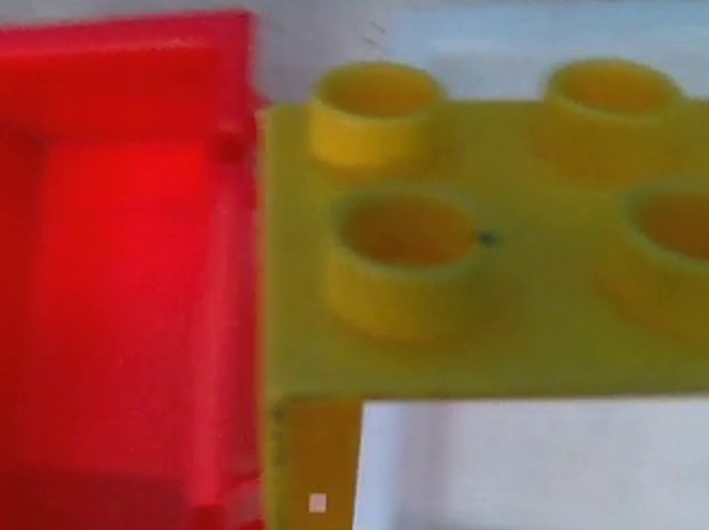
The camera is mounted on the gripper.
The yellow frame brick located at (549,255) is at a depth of 7 cm.
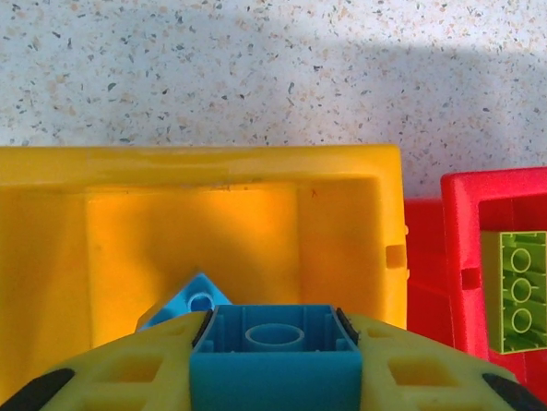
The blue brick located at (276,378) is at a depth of 6 cm.
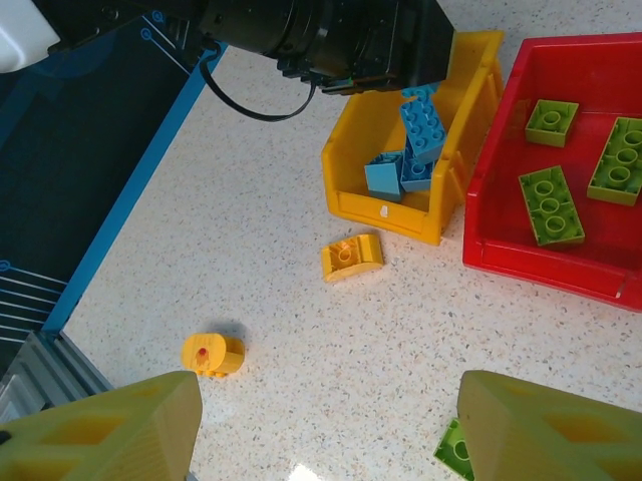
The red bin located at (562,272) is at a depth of 27 cm.
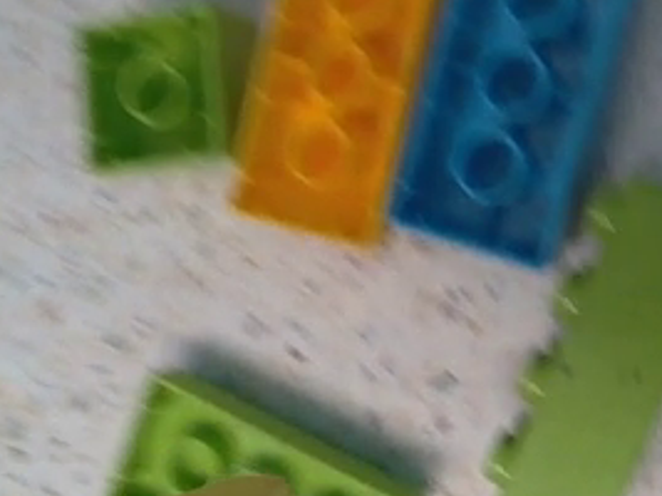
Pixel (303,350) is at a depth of 22 cm.
